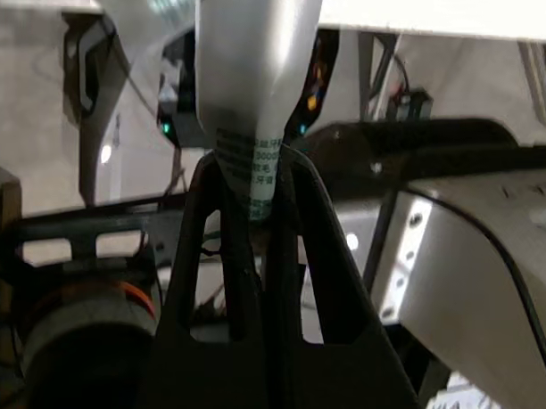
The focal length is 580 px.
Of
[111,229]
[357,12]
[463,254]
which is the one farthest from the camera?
[463,254]

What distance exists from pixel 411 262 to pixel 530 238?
0.093 meters

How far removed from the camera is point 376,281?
50.1 cm

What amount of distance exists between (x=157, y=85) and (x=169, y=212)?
26.92 inches

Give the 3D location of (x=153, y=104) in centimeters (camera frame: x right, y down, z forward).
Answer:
(-21.5, -18.1, 102.9)

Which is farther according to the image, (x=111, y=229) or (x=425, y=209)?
(x=425, y=209)

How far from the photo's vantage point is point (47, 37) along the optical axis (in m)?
1.136

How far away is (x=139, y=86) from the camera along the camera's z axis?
0.993 meters

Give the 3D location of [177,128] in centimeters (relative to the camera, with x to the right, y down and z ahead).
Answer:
(-18.1, -14.6, 110.2)

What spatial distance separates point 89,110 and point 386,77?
58.7cm

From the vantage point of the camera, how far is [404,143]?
1.768 ft

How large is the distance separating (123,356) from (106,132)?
2.533 feet

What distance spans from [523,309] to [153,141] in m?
0.806

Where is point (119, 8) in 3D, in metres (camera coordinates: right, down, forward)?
(-0.067, -0.087, 0.249)

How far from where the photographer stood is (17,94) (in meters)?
1.194

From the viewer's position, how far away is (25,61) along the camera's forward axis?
1.153m

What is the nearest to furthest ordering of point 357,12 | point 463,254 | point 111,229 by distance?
point 357,12 < point 111,229 < point 463,254

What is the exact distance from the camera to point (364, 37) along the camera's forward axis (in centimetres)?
106.5

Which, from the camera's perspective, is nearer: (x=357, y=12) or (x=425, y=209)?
(x=357, y=12)

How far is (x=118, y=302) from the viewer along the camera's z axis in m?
0.351

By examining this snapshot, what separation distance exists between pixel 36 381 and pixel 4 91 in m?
1.021

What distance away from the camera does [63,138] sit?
4.284 ft
